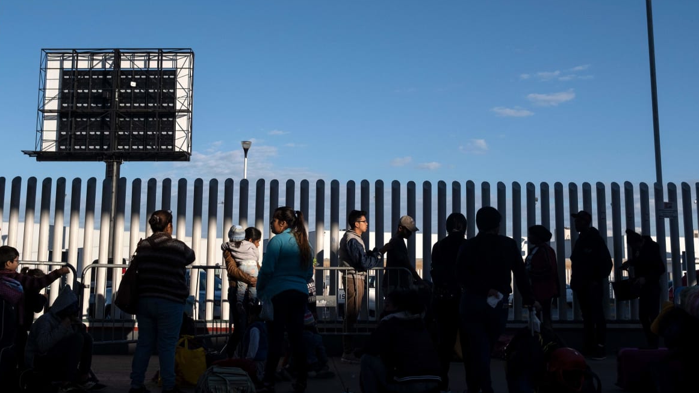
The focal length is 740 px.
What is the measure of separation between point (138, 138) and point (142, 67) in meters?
2.39

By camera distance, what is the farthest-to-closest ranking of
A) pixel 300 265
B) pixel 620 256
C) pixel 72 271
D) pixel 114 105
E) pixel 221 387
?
pixel 114 105
pixel 620 256
pixel 72 271
pixel 300 265
pixel 221 387

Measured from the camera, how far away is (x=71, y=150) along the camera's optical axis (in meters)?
24.2

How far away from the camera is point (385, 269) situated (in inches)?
396

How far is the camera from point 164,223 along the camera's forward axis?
6.73m

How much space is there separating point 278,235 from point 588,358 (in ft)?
19.2

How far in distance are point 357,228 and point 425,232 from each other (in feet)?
7.90

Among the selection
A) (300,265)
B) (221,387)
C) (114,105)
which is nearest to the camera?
(221,387)

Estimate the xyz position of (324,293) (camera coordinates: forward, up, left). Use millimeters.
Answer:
(10865, -1441, 373)

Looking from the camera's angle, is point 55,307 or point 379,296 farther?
point 379,296

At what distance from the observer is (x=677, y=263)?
1159 cm

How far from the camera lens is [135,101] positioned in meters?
24.5

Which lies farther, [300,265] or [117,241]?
[117,241]

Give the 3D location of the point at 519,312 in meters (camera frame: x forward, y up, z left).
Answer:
(11.50, -1.82, -2.68)

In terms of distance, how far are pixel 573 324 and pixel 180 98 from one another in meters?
16.9

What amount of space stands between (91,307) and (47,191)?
2.13 metres

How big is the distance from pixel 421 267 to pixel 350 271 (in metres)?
3.50

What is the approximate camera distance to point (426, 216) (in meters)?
11.5

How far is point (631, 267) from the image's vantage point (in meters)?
10.9

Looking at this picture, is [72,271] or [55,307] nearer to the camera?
[55,307]

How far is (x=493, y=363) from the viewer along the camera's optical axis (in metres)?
9.92

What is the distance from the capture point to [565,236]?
1244cm

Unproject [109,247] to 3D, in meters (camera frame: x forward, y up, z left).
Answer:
(11.60, -0.79, 3.76)
